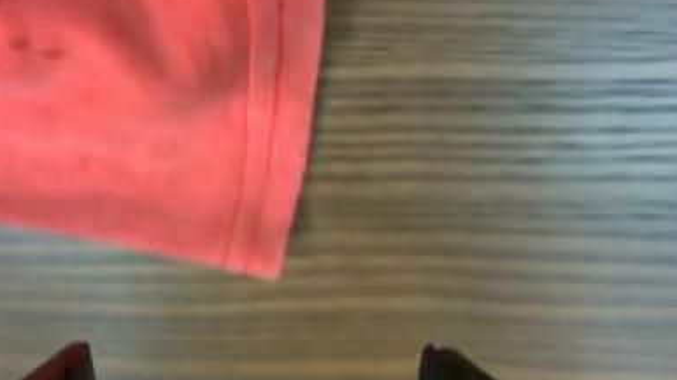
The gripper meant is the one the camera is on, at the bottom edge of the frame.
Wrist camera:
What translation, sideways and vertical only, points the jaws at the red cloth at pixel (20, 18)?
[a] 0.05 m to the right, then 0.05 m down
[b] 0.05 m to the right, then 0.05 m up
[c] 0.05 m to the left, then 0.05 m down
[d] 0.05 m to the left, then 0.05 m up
[d]
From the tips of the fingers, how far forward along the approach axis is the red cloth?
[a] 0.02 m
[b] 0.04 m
[b]
